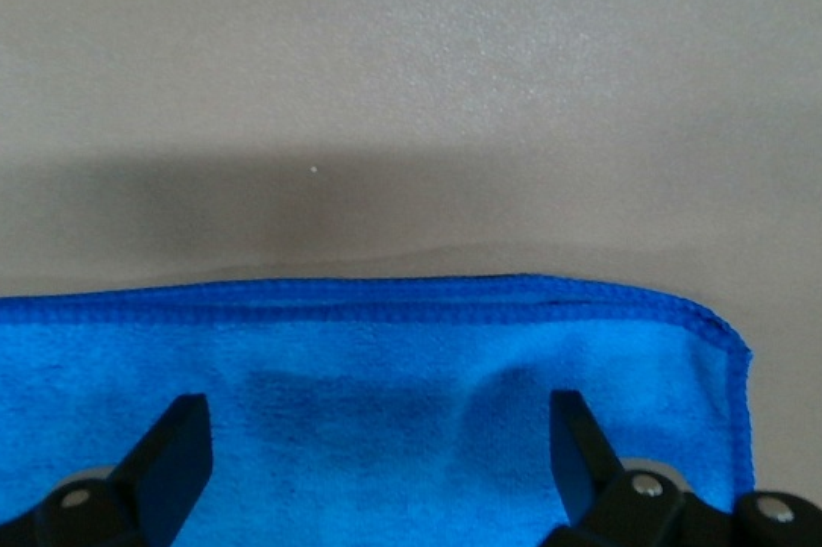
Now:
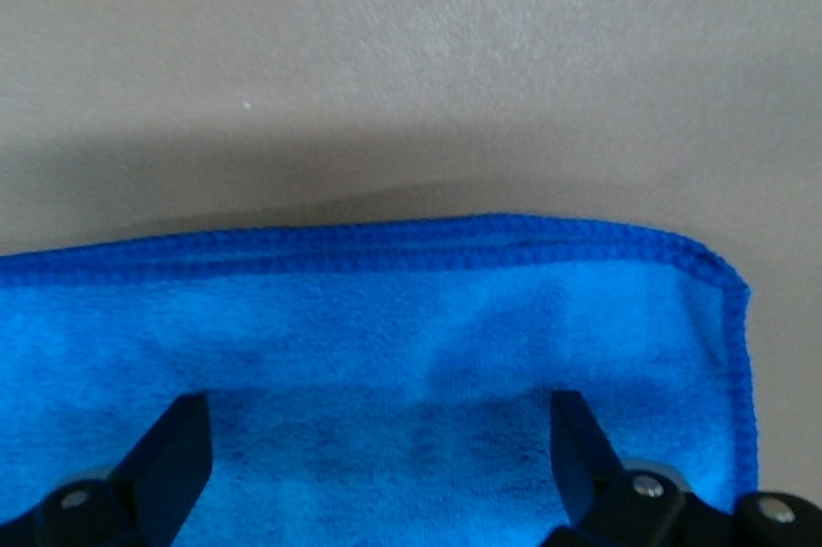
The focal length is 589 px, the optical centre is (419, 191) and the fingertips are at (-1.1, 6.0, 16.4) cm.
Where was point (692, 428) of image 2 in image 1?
[696, 473]
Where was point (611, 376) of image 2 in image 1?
[625, 424]
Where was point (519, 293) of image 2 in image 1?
[547, 346]
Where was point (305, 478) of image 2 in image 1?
[346, 506]
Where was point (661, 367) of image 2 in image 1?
[670, 417]
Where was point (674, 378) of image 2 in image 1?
[680, 427]
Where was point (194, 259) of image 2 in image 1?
[259, 304]
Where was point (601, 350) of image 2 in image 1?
[617, 400]
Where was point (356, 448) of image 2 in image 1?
[393, 481]
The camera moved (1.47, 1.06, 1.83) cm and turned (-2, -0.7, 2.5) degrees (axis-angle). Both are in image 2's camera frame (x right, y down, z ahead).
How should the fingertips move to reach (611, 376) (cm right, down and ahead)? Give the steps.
In image 1: (625, 424)
Lens distortion: small
Without the rotation = (625, 424) rotated by (2, 0.7, -2.5) degrees = (640, 392)
Shift in x = 640 − 611 = 29 px
Pixels from centre = 640 − 419 = 221 px
Depth = (focal length × move right − pixels from centre × move ahead) ÷ shift = (589 × 1.47 − 221 × 1.83) ÷ 29 = (865.83 − 404.43) ÷ 29 = 461.4 ÷ 29 = 15.9 cm
Right of the camera = (x − centre x) × depth ÷ focal length = (611 − 419) × 15.9 ÷ 589 = 5.2 cm
Down from the camera = (y − centre y) × depth ÷ focal length = (376 − 191) × 15.9 ÷ 589 = 5.0 cm
Offset = (right, down, depth) − fingertips = (5.2, 5.0, 15.9) − (-1.1, 6.0, 16.4) = (6.3, -1.0, -0.5) cm
If I closed now, would that point be between the fingertips? no
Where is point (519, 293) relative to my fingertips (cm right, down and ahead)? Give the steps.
In image 1: (547, 346)
Lens distortion: small
Without the rotation = (547, 346) rotated by (2, 0.7, -2.5) degrees = (560, 319)
Shift in x = 560 − 519 = 41 px
Pixels from centre = 560 − 419 = 141 px
Depth = (focal length × move right − pixels from centre × move ahead) ÷ shift = (589 × 1.47 − 141 × 1.83) ÷ 41 = (865.83 − 258.03) ÷ 41 = 607.8 ÷ 41 = 14.8 cm
Right of the camera = (x − centre x) × depth ÷ focal length = (519 − 419) × 14.8 ÷ 589 = 2.5 cm
Down from the camera = (y − centre y) × depth ÷ focal length = (293 − 191) × 14.8 ÷ 589 = 2.6 cm
Offset = (right, down, depth) − fingertips = (2.5, 2.6, 14.8) − (-1.1, 6.0, 16.4) = (3.6, -3.4, -1.6) cm
If I closed now, would that point be between the fingertips? no
